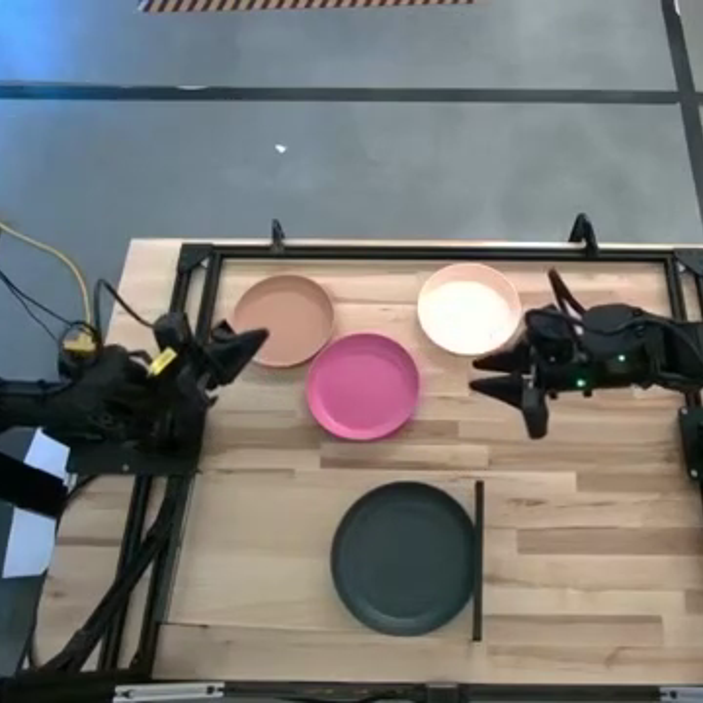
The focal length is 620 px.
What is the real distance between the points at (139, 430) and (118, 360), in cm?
17.4
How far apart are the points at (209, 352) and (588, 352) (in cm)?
46.9
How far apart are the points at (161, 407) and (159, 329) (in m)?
0.112
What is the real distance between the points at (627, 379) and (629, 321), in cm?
9.2
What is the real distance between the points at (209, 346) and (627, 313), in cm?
51.3
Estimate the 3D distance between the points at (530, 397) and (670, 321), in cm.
18.4
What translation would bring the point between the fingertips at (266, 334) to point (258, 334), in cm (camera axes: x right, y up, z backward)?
-0.8, 0.0, 0.8
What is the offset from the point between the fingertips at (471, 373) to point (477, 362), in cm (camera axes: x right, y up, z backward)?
0.8, 1.5, -0.7
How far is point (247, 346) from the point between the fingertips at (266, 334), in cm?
2.9
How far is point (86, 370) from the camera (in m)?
0.768
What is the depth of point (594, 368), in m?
0.715
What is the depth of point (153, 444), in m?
0.921
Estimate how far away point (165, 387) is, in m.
0.814
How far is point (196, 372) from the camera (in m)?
0.806
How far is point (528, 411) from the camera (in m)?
0.681
